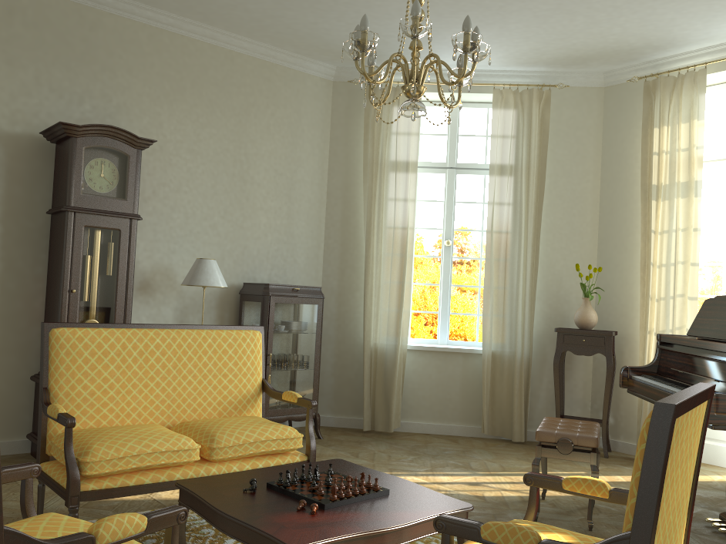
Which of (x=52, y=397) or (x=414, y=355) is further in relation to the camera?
(x=414, y=355)

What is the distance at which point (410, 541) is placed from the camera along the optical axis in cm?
249

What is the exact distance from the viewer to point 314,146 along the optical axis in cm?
683

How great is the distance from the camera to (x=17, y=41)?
507 cm

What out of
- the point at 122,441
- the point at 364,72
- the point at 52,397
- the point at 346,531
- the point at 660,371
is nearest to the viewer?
the point at 346,531

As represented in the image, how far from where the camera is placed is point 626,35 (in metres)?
5.75

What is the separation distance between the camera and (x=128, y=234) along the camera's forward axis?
16.8 feet

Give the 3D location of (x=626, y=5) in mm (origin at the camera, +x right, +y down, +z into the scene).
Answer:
(1980, -2003, 5174)

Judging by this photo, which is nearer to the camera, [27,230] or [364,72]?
[364,72]

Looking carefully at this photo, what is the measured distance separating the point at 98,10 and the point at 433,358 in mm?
4285

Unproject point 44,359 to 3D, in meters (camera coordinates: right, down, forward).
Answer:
(-1.61, 0.44, 3.42)

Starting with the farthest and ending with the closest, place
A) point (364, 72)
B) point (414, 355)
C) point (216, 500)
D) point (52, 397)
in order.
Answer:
point (414, 355), point (52, 397), point (364, 72), point (216, 500)

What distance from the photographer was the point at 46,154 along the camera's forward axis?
520 centimetres

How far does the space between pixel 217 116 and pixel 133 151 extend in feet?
3.92

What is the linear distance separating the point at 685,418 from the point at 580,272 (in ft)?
16.6

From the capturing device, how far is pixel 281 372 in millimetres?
5933

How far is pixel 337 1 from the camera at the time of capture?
5345 millimetres

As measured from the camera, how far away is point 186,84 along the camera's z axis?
594 cm

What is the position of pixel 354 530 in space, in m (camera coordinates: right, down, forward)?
(-0.03, 0.89, 2.35)

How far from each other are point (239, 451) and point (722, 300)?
3.09m

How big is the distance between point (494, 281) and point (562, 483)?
437 centimetres

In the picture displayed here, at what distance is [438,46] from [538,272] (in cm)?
235

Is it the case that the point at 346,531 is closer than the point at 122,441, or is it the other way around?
the point at 346,531
